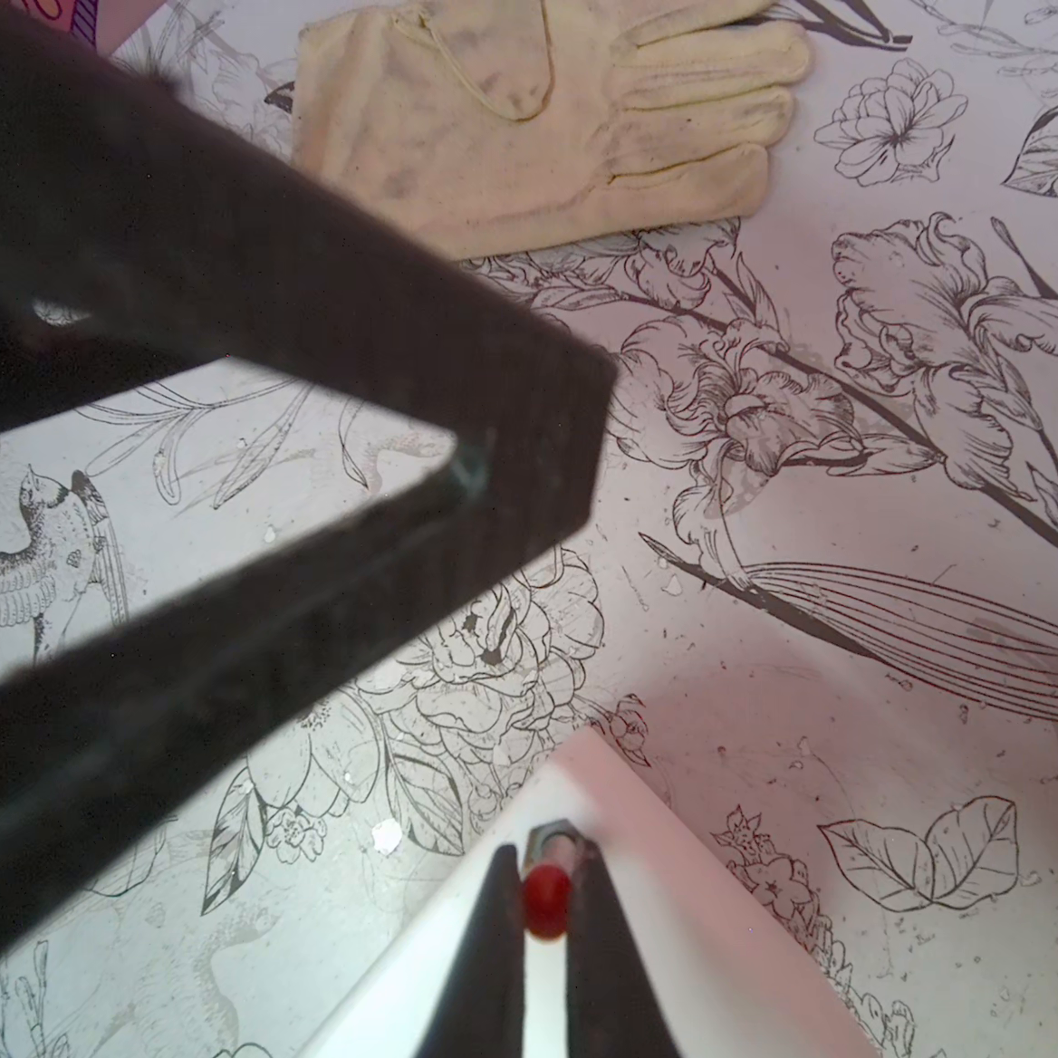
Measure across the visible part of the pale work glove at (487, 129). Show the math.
Actual size ≈ 22.9 cm
Edge pixels: (294, 129), (785, 129)
Apparent size = 785 − 294 = 491 px
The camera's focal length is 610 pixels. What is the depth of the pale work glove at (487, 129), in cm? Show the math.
Depth = focal length × actual size ÷ apparent size = 610 × 22.9 ÷ 491 = 28.5 cm
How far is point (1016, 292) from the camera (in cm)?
25.1
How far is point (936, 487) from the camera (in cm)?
23.9
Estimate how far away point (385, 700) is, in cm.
24.7
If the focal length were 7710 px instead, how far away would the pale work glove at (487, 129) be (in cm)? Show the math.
Depth = focal length × actual size ÷ apparent size = 7710 × 22.9 ÷ 491 = 359.6 cm
